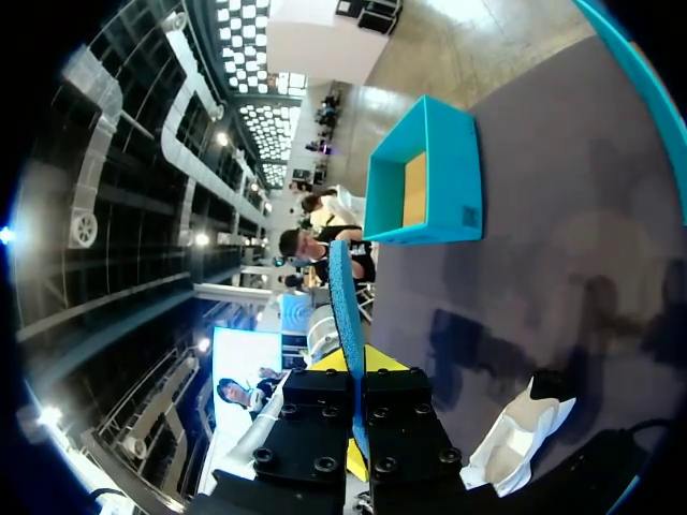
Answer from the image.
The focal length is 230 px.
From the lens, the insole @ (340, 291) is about 0.3 feet away.
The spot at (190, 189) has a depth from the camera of 16.2 feet.
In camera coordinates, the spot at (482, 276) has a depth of 1.3 feet.
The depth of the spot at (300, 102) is 19.5 feet.
